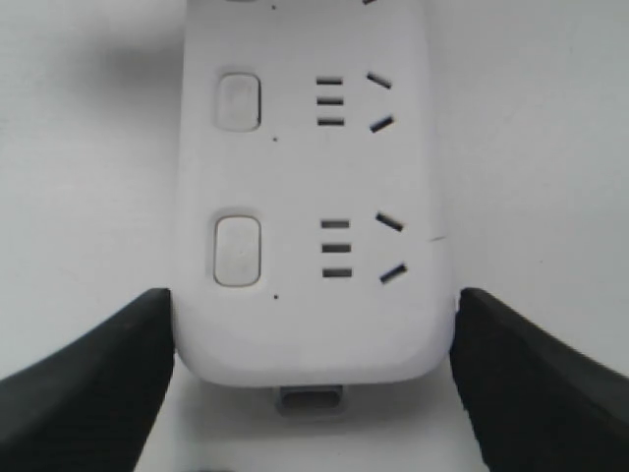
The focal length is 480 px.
The distance between the lens and the surface at x=511, y=283 is 15.8 cm.
The distance between the lens and the surface at x=86, y=280 is 14.6 cm.
The distance between the lens and the surface at x=232, y=233 is 12.4 cm.
The distance between the lens and the surface at x=212, y=342 is 11.5 cm.
The distance between the lens and the surface at x=353, y=423 is 14.0 cm.
The distance between the lens and the surface at x=44, y=259 is 14.7 cm.
The depth of the surface at x=142, y=187 is 15.6 cm.
The actual distance between the surface at x=212, y=342 and the surface at x=511, y=283 is close to 9.8 cm.
